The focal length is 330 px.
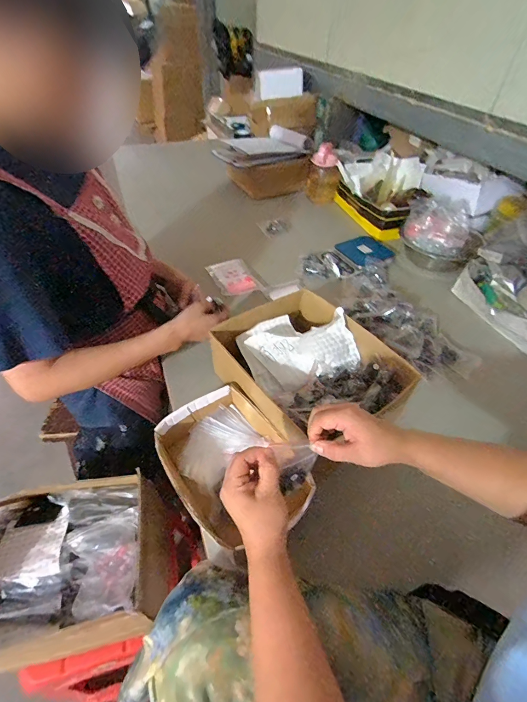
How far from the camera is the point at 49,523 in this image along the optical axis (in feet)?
2.256

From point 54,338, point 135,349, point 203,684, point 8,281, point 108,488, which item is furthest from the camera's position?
point 108,488

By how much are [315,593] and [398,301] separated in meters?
0.713

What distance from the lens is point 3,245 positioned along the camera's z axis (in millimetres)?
468

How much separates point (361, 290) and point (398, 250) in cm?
31.5

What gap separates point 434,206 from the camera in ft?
3.307

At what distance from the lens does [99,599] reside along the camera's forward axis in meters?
0.529

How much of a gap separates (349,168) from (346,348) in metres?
0.968

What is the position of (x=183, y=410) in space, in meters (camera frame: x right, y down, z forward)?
(-0.143, 0.107, 0.596)

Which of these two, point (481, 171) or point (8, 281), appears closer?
point (8, 281)

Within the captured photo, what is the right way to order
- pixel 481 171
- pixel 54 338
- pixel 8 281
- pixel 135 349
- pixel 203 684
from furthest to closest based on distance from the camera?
1. pixel 481 171
2. pixel 135 349
3. pixel 54 338
4. pixel 8 281
5. pixel 203 684

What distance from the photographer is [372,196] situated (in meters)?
1.230

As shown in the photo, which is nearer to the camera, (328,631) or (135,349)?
(328,631)

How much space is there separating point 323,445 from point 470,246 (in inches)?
40.01

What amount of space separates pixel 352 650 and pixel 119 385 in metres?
0.569

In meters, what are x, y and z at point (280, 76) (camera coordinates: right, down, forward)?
(0.080, -1.310, 1.583)

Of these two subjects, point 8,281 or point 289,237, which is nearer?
point 8,281

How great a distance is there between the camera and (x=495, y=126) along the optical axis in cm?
90.5

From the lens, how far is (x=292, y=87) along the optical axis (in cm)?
162.8

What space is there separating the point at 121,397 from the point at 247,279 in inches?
18.88

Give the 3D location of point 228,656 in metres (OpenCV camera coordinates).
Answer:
(-0.033, 0.290, 0.316)

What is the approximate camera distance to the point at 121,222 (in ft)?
2.215

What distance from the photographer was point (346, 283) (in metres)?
0.981
